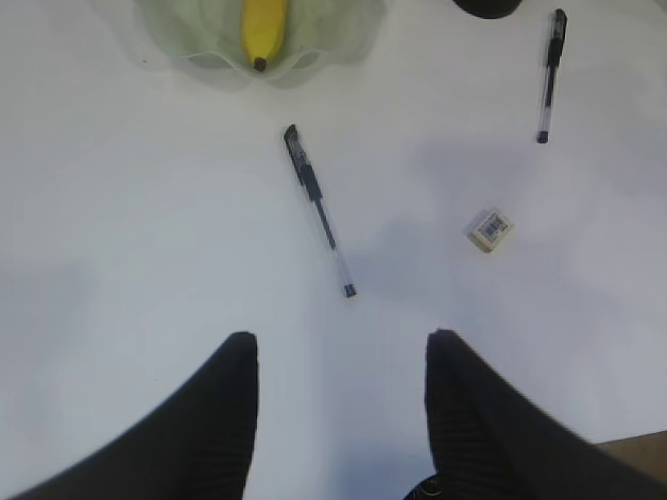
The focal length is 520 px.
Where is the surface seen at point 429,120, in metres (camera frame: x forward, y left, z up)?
(0.461, -0.086, 0.115)

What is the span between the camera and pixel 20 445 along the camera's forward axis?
35.1cm

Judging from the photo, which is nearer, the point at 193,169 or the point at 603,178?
the point at 193,169

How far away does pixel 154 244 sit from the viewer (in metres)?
0.397

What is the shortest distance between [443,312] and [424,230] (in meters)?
0.068

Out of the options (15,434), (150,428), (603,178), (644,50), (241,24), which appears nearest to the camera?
(150,428)

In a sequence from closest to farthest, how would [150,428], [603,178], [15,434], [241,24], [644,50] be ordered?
[150,428] → [15,434] → [241,24] → [603,178] → [644,50]

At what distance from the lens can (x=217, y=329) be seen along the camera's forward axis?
1.272ft

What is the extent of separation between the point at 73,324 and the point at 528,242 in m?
0.360

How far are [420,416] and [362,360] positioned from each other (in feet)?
0.191

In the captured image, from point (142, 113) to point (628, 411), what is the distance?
453 millimetres

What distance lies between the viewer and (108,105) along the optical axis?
42.1 centimetres

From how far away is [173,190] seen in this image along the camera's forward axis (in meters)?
0.411

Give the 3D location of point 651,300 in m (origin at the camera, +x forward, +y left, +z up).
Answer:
(0.445, -0.268, -0.043)

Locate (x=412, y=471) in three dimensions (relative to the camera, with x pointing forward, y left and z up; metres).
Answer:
(0.382, -0.057, -0.158)

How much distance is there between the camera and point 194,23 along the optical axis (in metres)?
0.450

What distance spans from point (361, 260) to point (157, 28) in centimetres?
25.1

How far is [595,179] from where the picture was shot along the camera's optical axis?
18.49 inches

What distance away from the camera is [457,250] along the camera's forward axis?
432 millimetres

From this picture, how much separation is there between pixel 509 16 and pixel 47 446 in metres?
0.531

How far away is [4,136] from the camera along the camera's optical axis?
0.403 meters

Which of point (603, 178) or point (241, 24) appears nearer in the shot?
point (241, 24)

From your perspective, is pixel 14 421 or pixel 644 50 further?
pixel 644 50
